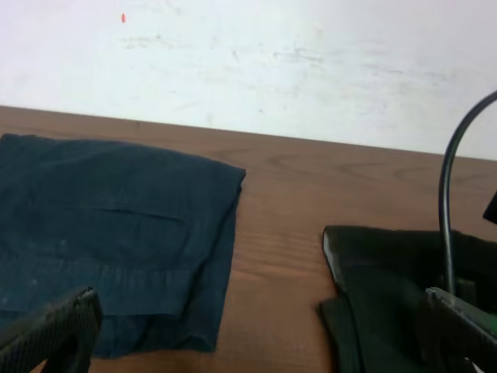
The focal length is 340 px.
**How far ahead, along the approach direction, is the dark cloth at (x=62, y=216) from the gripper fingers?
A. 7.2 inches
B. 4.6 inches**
A.

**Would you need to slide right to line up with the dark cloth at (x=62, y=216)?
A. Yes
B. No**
B.

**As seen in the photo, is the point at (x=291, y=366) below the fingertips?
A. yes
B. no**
A.

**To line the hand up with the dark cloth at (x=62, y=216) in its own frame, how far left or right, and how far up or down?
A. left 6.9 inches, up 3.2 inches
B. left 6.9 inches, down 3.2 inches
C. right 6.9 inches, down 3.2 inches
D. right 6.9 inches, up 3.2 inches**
B.

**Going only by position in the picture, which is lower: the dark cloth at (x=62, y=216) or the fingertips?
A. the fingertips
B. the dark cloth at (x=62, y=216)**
A.

